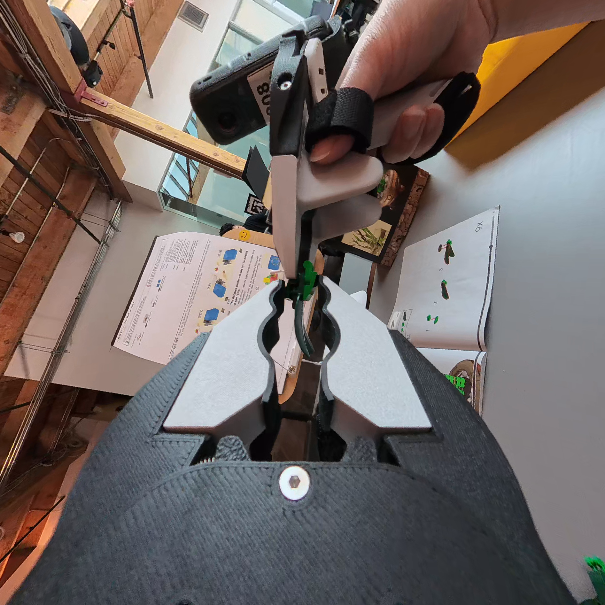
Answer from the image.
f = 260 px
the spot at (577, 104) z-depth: 0.3 m
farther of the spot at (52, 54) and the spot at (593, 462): The spot at (52, 54)
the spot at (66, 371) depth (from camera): 3.7 m
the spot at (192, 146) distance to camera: 2.9 m
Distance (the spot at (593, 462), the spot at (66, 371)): 5.1 m
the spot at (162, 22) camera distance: 4.3 m
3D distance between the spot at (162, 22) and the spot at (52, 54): 3.4 m
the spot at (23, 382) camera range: 4.0 m
